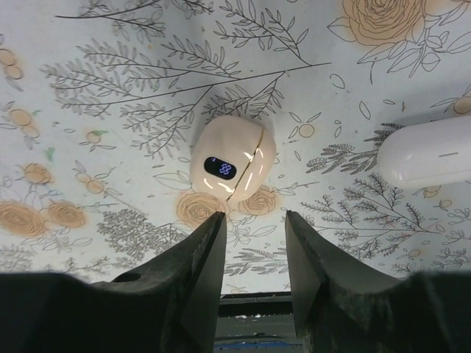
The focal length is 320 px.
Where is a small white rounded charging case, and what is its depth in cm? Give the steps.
Pixel: (445, 151)
Edges: (436, 121), (448, 182)
Span in pixels = sqrt((448 - 436)**2 + (182 - 121)**2) = 62 px
Real span ~ 3.6 cm
Distance = focal length * real span / span in pixels = 320 * 3.6 / 62 = 18.6 cm
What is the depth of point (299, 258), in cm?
10.2
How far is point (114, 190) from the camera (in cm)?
22.4
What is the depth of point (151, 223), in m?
0.245
